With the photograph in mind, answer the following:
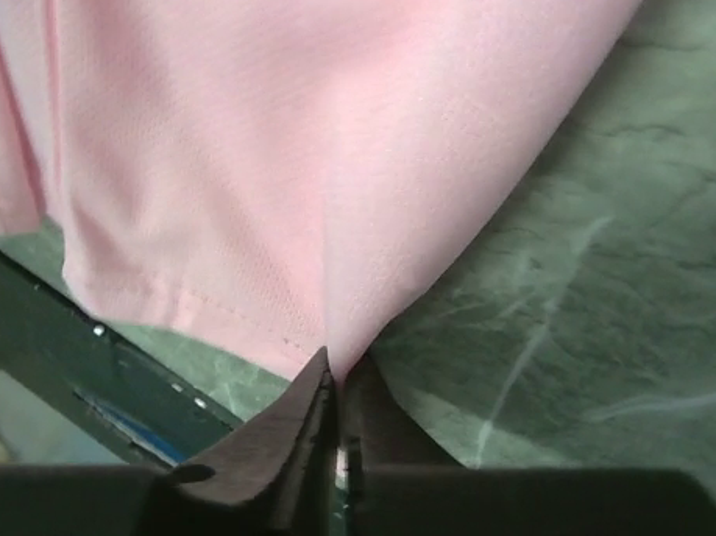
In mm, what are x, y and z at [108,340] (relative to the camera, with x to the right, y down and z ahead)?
(-98, 29, 241)

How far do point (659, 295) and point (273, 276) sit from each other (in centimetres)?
8.2

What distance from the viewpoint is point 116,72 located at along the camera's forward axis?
127 millimetres

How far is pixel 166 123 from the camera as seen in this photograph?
13.0cm

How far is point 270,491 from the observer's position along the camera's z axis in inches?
2.56

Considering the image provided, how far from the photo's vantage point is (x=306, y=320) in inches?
5.74

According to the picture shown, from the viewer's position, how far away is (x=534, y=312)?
11.4 cm

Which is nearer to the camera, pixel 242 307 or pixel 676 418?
pixel 676 418

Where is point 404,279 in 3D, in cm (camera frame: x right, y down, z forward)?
(0.9, 0.2, 11.7)

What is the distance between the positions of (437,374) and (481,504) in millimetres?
110

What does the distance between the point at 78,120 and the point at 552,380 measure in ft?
0.385

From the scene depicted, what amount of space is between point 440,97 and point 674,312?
0.167 feet

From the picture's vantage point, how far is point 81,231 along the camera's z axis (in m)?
0.161

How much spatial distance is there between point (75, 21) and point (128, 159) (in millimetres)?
31

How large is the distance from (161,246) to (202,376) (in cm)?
7.4

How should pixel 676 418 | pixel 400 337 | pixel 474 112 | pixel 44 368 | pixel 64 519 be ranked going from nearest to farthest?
pixel 64 519
pixel 474 112
pixel 676 418
pixel 400 337
pixel 44 368

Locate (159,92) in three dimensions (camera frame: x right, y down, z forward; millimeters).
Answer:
(-40, -36, 126)

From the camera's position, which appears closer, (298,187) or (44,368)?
(298,187)

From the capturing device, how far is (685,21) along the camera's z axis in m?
0.073

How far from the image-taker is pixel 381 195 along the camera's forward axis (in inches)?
4.23

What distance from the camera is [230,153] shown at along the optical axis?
0.415 ft

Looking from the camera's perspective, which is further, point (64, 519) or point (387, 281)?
point (387, 281)

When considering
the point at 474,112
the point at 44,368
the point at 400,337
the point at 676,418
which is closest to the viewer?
the point at 474,112
